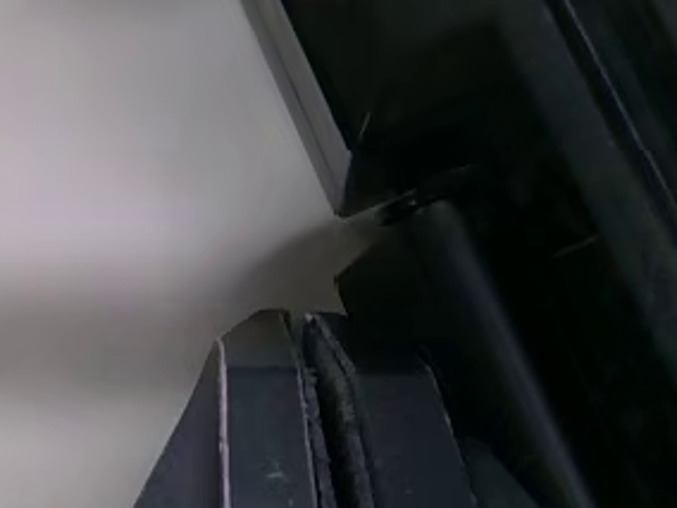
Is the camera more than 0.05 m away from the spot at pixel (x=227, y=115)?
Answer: Yes.
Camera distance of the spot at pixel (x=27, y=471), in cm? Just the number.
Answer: 10.1
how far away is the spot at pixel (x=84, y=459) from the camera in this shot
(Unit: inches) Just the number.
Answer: 4.0
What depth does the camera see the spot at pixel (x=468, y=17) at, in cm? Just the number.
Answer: 7.5
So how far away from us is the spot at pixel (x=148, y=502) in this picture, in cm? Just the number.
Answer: 6.6
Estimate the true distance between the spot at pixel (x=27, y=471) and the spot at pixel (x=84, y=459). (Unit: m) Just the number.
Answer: 0.007
